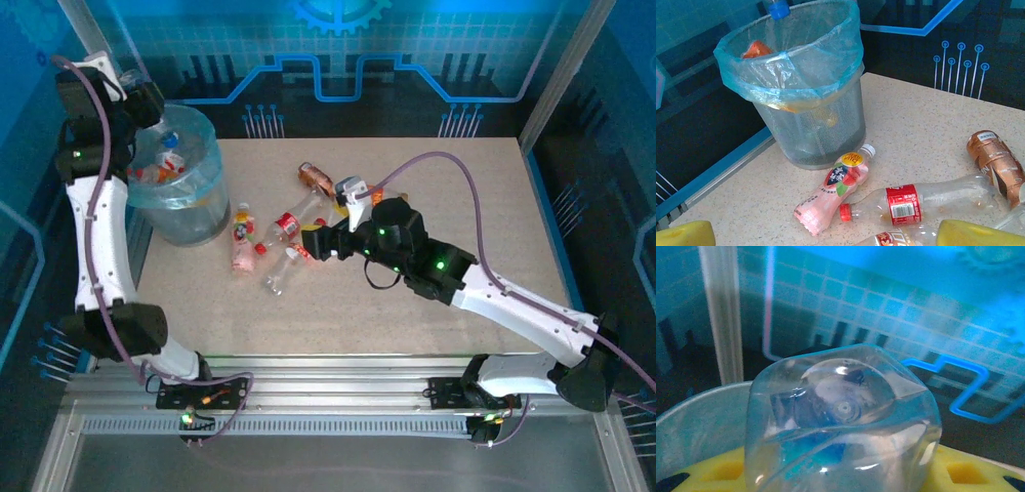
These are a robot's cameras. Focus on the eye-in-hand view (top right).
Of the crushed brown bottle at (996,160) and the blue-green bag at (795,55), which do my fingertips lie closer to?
Should be the blue-green bag.

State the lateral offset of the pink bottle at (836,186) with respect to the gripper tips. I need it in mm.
About 25 millimetres to the right, I think.

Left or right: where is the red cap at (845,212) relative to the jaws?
Right, that's it.

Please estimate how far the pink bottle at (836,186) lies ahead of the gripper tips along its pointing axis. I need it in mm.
About 297 millimetres.

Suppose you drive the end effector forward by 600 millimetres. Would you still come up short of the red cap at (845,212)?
Nope.

